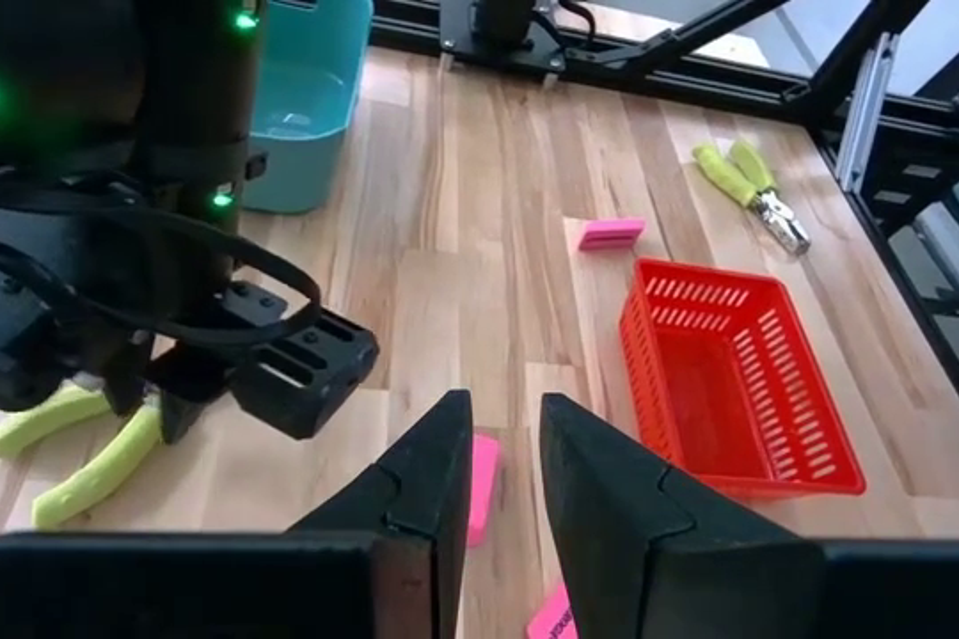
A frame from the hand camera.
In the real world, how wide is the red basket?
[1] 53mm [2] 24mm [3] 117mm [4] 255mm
[3]
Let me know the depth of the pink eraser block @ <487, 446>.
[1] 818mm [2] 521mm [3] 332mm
[3]
